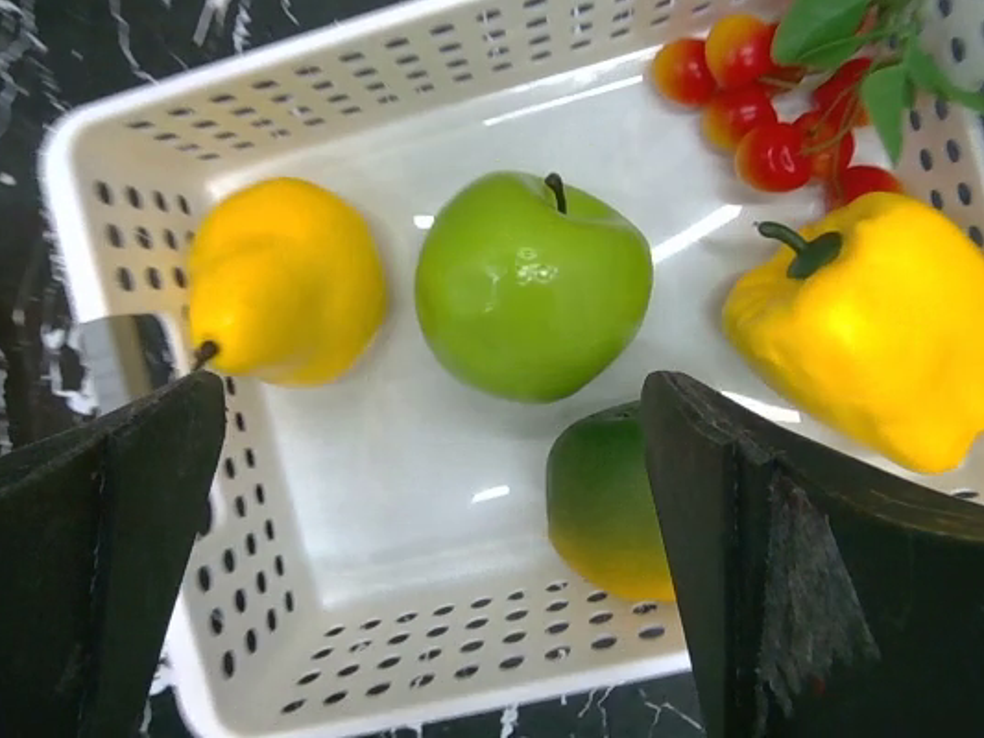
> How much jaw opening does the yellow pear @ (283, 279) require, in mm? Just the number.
69
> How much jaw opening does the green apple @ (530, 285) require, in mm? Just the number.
73
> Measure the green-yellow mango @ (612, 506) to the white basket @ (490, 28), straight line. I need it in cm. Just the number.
15.4
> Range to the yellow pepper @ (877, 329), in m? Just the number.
0.210
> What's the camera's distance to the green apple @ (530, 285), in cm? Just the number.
21.7
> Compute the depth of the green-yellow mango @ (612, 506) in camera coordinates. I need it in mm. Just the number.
220
